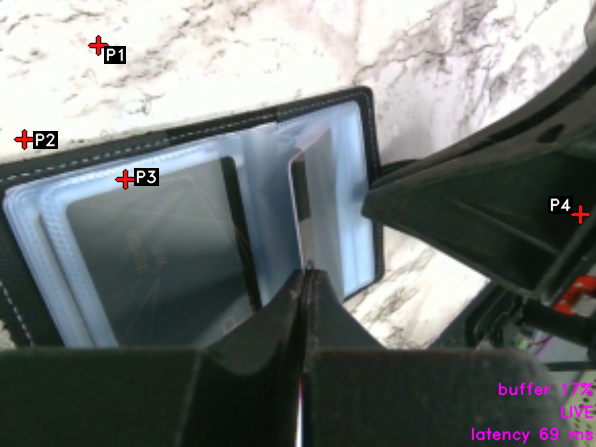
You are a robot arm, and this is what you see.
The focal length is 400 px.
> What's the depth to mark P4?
Maybe 132 mm.
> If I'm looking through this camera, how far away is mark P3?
Its depth is about 123 mm.
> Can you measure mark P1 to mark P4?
About 163 mm.
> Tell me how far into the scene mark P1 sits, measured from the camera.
Approximately 120 mm.
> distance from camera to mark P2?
That's 114 mm.
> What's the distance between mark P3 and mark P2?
About 27 mm apart.
